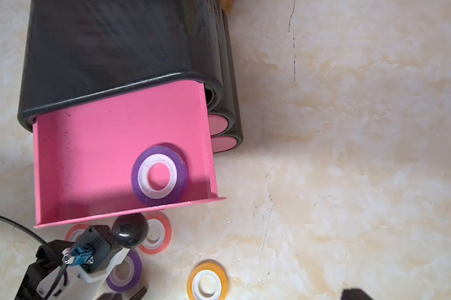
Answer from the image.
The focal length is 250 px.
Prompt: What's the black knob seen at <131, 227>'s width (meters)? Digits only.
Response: 0.03

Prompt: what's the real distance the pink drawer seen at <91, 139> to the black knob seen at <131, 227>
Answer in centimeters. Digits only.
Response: 10

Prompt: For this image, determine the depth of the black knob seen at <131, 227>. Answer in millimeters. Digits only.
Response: 218

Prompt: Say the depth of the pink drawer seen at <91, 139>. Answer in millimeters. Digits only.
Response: 260

